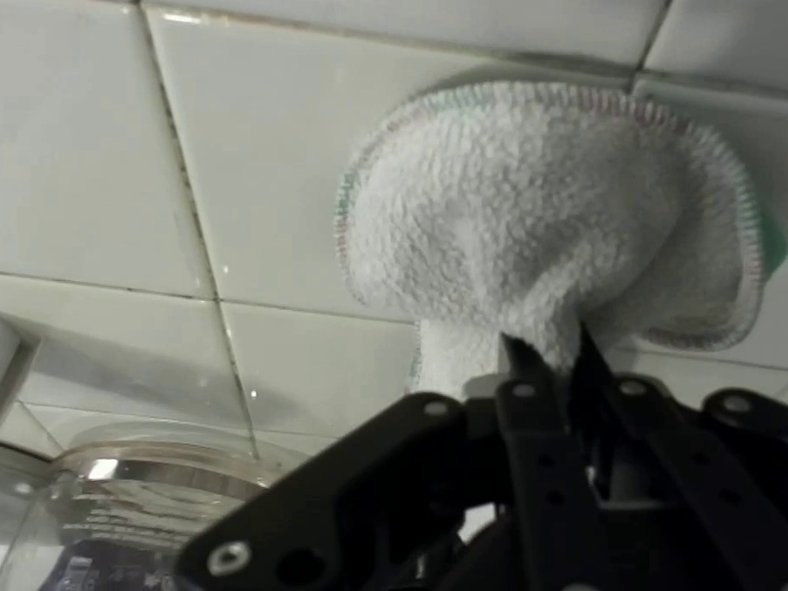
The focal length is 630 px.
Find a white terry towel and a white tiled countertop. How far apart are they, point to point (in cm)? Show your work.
White terry towel: pixel (511, 205), depth ≈ 13.8 cm
White tiled countertop: pixel (291, 135), depth ≈ 16.3 cm
Difference across the image ≈ 5.8 cm
Depth difference = 16.3 − 13.8 = 2.5 cm
Total distance = √(difference across the image² + depth difference²) = √(5.8² + 2.5²) = 6.3 cm
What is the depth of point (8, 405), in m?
0.25
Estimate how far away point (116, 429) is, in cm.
31.9
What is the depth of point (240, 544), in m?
0.09
